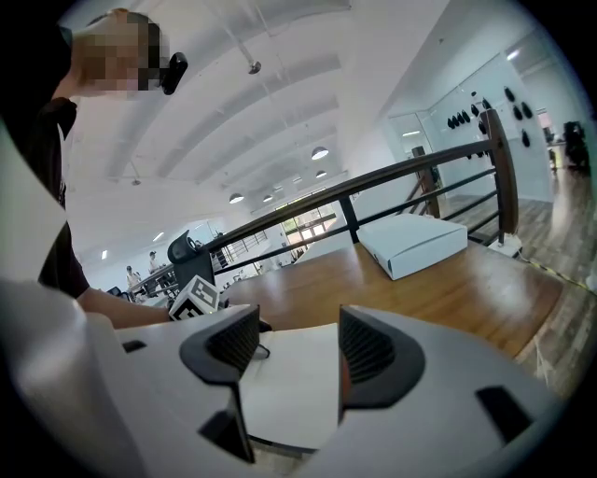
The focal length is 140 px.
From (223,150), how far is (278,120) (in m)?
1.83

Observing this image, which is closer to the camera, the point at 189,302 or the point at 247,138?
the point at 189,302

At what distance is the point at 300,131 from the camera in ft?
12.98

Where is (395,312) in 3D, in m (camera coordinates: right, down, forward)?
(0.177, 0.140, 0.211)

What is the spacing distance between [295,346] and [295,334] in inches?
1.22

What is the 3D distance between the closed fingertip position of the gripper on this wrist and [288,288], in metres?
0.39

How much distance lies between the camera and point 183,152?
2742 millimetres

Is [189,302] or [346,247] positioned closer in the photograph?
[189,302]

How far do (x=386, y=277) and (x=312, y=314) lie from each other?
0.668ft

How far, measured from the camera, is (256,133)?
343.2 centimetres

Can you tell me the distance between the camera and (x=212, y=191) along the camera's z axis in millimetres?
5038

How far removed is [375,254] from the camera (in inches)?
14.68

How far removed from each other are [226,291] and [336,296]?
0.61m

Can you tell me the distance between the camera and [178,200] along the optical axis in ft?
12.03

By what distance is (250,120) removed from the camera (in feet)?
9.52

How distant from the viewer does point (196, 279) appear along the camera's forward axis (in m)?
0.22

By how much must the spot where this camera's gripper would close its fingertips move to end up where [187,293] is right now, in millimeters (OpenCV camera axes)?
(-171, 38, 74)

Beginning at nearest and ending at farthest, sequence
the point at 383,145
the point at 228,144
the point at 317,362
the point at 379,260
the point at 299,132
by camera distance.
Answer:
the point at 317,362, the point at 379,260, the point at 383,145, the point at 228,144, the point at 299,132

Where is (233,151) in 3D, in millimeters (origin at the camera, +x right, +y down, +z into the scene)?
(-2033, -2644, 3789)

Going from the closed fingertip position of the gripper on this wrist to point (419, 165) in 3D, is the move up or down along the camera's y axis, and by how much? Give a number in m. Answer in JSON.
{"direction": "up", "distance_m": 0.446}

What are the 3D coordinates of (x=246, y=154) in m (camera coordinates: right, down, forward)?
(-1.707, -2.686, 4.096)

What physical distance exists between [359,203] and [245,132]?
11.727 ft

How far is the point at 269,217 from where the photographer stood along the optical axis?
0.80 metres

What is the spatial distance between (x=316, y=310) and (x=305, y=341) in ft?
0.31

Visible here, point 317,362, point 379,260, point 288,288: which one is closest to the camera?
point 317,362

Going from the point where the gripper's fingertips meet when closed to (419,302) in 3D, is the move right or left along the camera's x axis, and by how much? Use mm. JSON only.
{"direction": "right", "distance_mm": 229}
